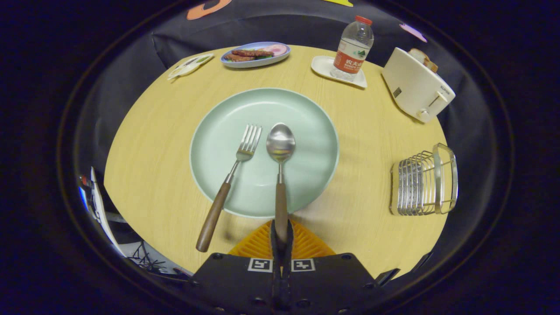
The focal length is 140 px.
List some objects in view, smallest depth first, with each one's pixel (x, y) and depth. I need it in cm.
light green plate: [215, 142]; 19.5 cm
fork with wooden handle: [250, 137]; 19.9 cm
small white dish: [323, 65]; 28.1 cm

